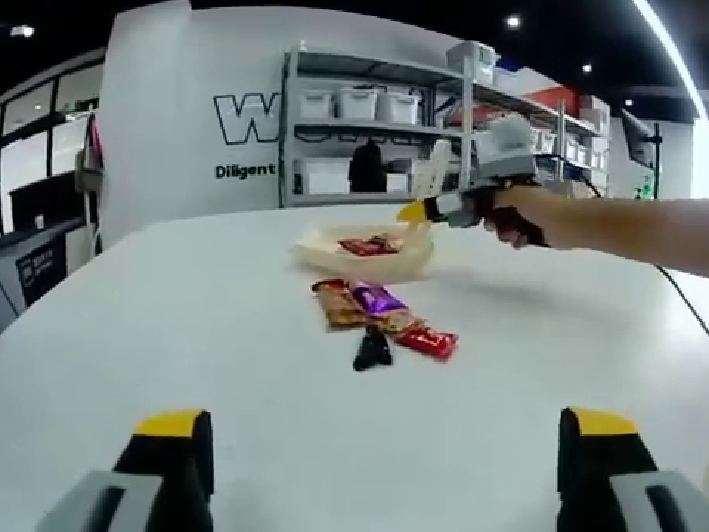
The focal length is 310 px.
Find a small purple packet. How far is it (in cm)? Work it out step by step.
Pixel: (374, 299)
Opposite edges: (353, 298), (395, 298)
Size in pixels = 395 − 353 = 42 px
Real size ≈ 4.0 cm
Depth = focal length × real size ÷ size in pixels = 310 × 4.0 ÷ 42 = 29.5 cm
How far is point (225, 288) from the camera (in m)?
0.344
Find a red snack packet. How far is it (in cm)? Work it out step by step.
Pixel: (437, 343)
Opposite edges: (403, 332), (454, 348)
Size in pixels = √((454 − 403)² + (348 − 332)²) = 53 px
Real size ≈ 4.3 cm
Depth = focal length × real size ÷ size in pixels = 310 × 4.3 ÷ 53 = 25.2 cm
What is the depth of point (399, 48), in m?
2.492
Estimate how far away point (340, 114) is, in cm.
202.9
